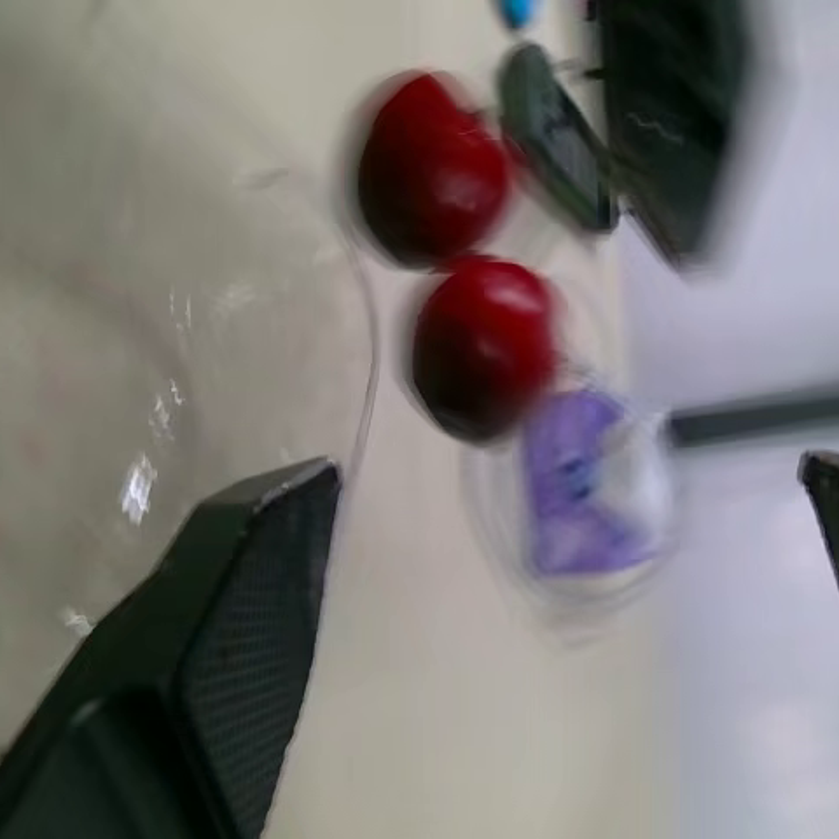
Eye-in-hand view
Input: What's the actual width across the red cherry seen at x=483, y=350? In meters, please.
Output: Approx. 0.022 meters
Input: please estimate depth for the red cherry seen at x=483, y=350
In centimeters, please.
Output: Approx. 9.8 centimeters
